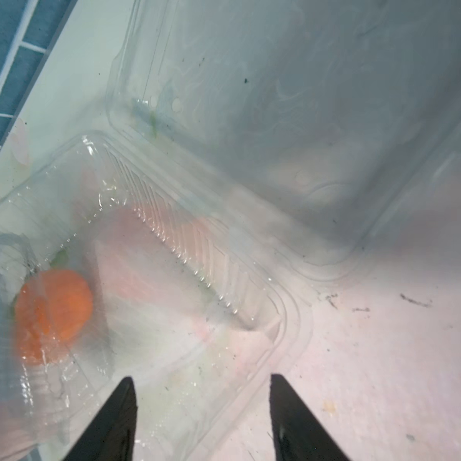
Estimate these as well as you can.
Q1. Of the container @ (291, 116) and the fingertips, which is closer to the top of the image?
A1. The container @ (291, 116)

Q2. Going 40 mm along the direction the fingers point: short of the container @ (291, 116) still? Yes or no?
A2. Yes

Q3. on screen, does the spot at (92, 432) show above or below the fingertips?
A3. Below

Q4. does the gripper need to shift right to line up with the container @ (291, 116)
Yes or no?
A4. Yes

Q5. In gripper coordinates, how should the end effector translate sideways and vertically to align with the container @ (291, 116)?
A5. Right: 45 mm, up: 81 mm

